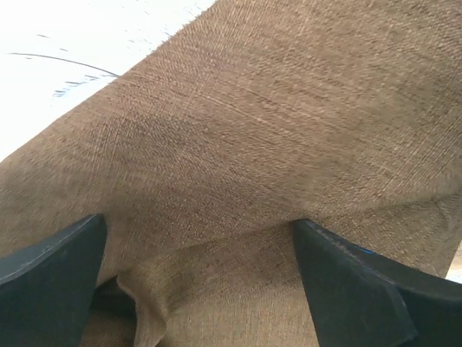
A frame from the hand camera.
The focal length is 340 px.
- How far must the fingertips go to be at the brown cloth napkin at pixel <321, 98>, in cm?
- roughly 7.1 centimetres
